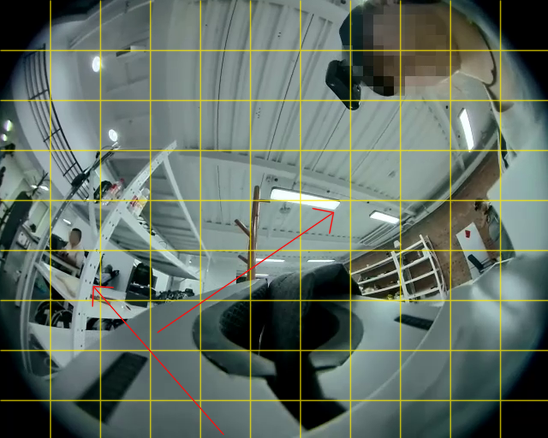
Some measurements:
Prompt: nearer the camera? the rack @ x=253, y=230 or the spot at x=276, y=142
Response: The rack @ x=253, y=230.

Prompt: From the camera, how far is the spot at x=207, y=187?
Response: 2.17m.

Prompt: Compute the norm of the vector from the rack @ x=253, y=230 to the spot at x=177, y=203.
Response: 0.84m.

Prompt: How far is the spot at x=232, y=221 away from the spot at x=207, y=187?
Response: 1.09m.

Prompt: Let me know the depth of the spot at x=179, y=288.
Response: 1.76m.

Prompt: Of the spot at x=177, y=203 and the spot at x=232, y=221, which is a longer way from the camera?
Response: The spot at x=232, y=221.

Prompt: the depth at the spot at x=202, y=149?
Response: 1.55m.

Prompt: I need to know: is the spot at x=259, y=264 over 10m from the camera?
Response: No.

